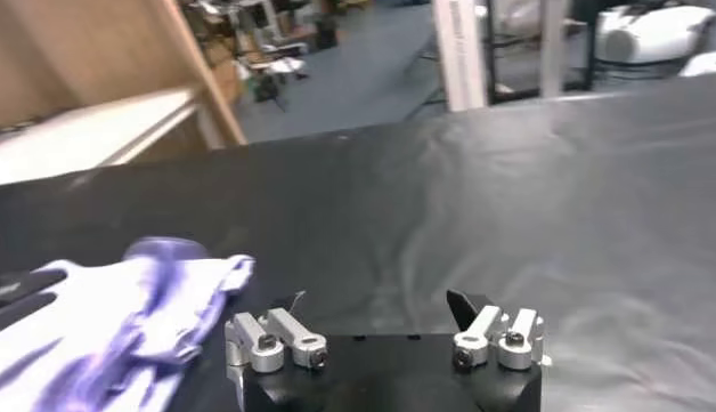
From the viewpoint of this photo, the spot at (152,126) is 1.048 m away.
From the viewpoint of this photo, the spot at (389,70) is 3.544 m away.
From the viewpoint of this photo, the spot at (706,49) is 2.191 m away.
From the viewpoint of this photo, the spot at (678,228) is 0.281 m away.
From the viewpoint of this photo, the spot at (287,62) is 4.279 m away.
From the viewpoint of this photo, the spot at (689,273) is 0.250 m away.
